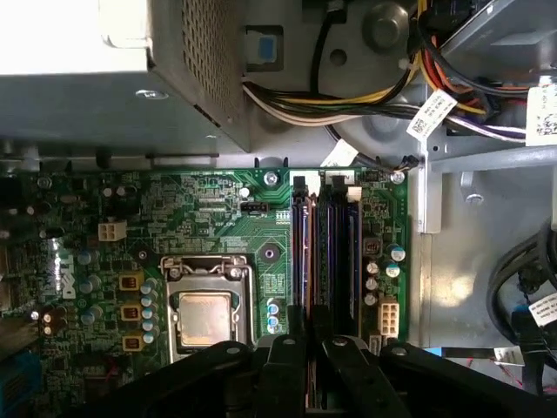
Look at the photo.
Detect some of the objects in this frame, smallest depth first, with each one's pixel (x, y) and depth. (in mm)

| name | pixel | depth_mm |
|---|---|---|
| black cable | [532, 374] | 180 |
| black cable | [399, 85] | 184 |
| black cable | [282, 94] | 185 |
| black cable | [362, 158] | 195 |
| green motherboard | [122, 277] | 197 |
| black cable | [330, 17] | 199 |
| black cable | [523, 254] | 207 |

